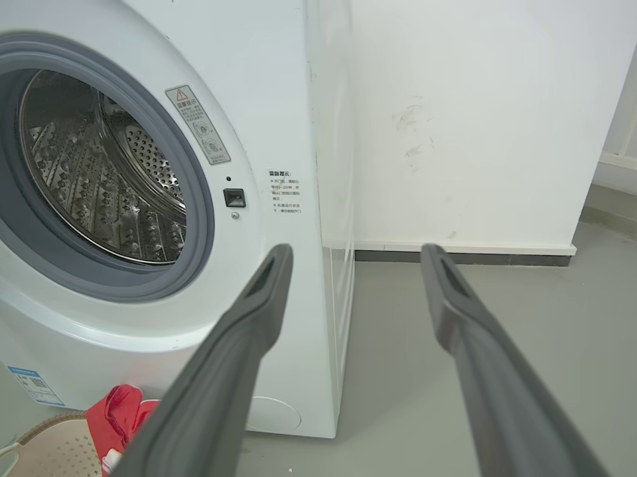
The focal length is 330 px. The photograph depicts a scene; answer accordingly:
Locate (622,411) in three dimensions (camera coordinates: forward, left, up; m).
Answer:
(0.585, -0.610, -0.351)

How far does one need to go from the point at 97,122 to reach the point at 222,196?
51.3cm

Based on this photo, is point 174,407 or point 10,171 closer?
point 174,407

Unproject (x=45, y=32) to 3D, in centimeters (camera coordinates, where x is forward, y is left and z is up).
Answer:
(32.9, 26.6, 20.1)

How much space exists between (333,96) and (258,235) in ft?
0.676

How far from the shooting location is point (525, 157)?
2.763 feet

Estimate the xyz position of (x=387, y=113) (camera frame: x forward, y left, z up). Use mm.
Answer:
(866, -186, 340)

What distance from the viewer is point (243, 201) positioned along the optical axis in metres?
0.384

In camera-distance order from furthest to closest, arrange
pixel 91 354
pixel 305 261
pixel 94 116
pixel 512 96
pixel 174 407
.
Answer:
1. pixel 512 96
2. pixel 94 116
3. pixel 91 354
4. pixel 305 261
5. pixel 174 407

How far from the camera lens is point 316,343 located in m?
0.461

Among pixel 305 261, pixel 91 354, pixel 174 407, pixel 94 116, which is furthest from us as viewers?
pixel 94 116

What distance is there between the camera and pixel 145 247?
0.742 metres

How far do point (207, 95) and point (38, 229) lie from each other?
1.261 ft

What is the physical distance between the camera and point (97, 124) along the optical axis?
0.717 m

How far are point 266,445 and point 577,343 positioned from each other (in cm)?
75.2

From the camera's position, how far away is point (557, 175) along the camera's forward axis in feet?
2.774

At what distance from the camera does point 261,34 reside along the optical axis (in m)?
0.278

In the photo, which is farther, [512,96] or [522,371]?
[512,96]

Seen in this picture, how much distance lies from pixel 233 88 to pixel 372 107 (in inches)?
25.31

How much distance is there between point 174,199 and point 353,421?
0.622 m

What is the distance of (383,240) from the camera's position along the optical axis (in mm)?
1064

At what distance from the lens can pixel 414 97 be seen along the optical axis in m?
0.832

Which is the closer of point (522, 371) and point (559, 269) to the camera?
point (522, 371)
